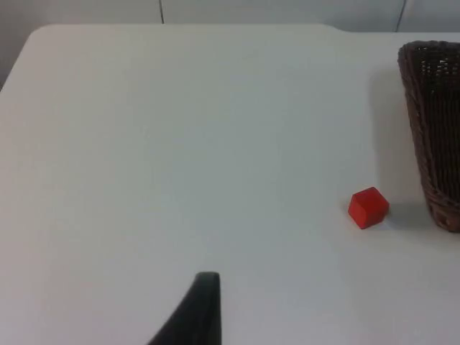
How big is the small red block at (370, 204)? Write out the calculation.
Real size ≈ 3.9 cm
Opposite edges: (353, 219), (381, 196)
Apparent size = √((381 - 353)² + (219 - 196)²) = 36 px
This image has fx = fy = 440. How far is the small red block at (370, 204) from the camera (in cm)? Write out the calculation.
Depth = focal length × real size / apparent size = 440 × 3.9 / 36 = 47.7 cm
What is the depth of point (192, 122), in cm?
58.5
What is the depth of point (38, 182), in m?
0.512
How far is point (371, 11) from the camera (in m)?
0.729
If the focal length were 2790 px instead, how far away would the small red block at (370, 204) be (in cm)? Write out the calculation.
Depth = focal length × real size / apparent size = 2790 × 3.9 / 36 = 302.2 cm
